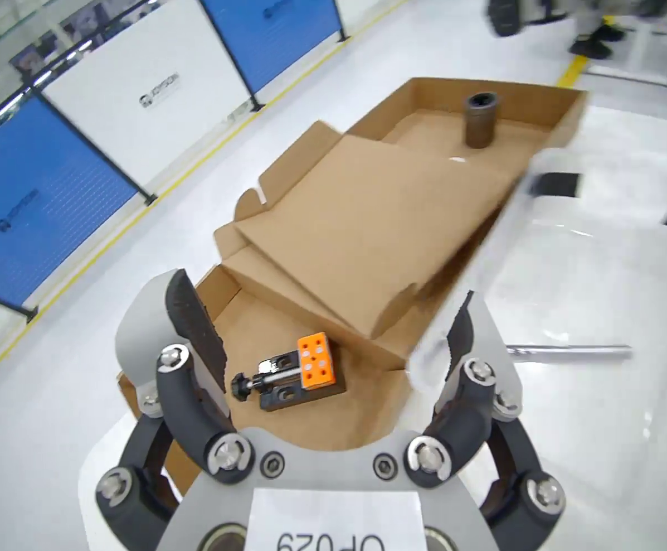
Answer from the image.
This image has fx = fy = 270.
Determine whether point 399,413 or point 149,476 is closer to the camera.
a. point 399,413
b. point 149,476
b. point 149,476
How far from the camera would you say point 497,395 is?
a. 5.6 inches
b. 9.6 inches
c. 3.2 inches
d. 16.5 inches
c. 3.2 inches
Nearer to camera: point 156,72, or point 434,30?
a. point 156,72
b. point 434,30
a. point 156,72
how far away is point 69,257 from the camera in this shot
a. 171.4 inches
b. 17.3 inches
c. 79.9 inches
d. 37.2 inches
c. 79.9 inches
